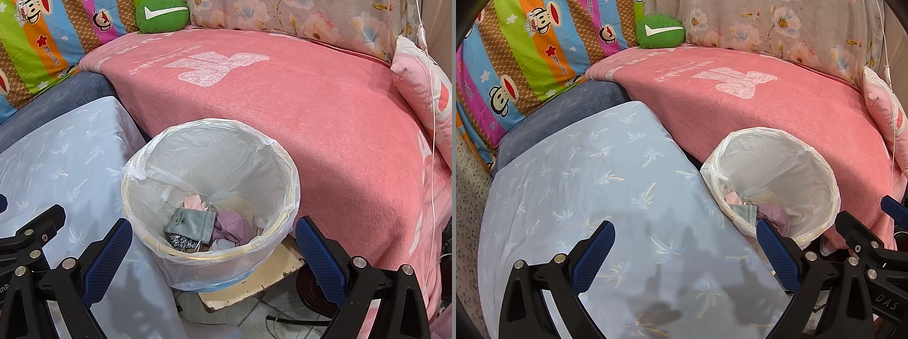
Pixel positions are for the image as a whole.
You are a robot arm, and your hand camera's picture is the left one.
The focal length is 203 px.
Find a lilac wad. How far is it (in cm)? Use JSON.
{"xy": [232, 226], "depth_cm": 35.5}
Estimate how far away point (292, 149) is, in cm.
29.0
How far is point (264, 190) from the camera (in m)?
0.363
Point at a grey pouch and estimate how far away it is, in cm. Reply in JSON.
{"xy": [191, 221], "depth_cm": 40.8}
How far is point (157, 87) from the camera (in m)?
0.463
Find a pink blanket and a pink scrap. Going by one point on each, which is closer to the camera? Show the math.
Pink blanket: at (277, 102), depth ~ 35.3 cm
Pink scrap: at (194, 203), depth ~ 45.9 cm
Compare the depths: 35.3 < 45.9
Closer: pink blanket
